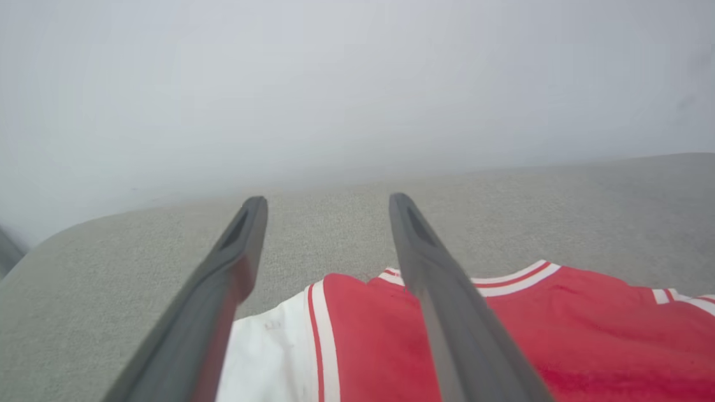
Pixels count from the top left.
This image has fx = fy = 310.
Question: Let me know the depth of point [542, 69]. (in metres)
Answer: 0.534 metres

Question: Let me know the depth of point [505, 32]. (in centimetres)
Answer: 48.2 centimetres

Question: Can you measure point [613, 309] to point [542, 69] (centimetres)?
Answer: 43.7 centimetres

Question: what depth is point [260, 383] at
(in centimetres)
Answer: 21.4 centimetres

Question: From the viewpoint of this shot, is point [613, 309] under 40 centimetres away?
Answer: yes

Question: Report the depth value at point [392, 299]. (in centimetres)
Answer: 24.6 centimetres

